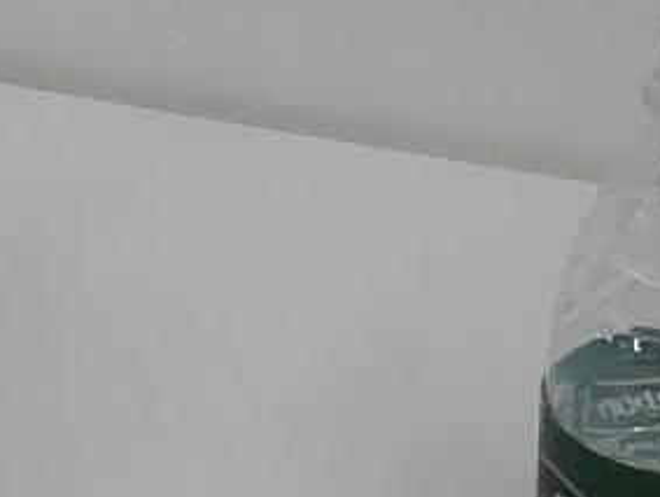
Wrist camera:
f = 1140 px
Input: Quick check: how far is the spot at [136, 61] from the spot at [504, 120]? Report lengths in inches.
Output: It comes to 8.1 inches.
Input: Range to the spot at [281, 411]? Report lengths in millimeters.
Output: 388 millimeters from the camera.
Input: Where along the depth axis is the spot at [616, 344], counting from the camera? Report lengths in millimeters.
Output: The camera is 252 millimeters from the spot at [616, 344].
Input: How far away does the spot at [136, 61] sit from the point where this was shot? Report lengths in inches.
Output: Depth: 24.6 inches.
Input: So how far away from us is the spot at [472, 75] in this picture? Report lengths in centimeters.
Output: About 55.3 centimeters from the camera.
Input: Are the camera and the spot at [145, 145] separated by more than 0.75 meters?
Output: no
